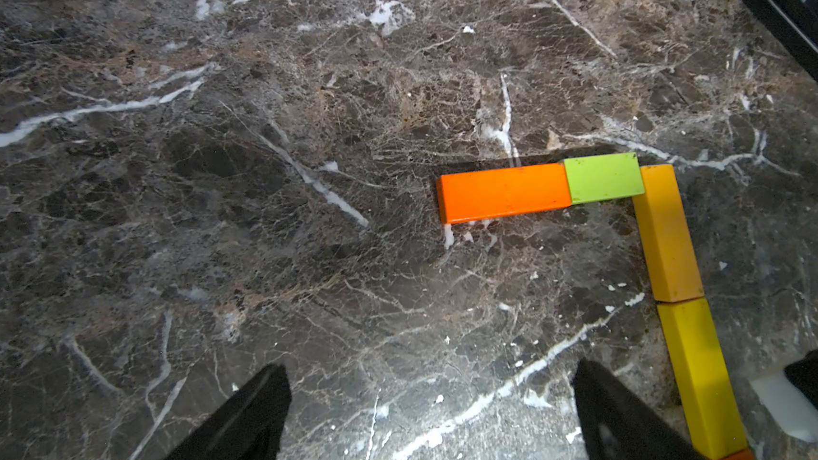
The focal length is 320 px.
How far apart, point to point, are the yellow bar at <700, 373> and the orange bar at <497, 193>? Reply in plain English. Measured in 3D, the distance from the yellow bar at <700, 373> to the orange bar at <497, 193> is 18 cm.
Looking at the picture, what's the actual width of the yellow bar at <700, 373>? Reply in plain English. For the yellow bar at <700, 373>, the width is 3 cm.
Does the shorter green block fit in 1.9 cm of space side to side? No
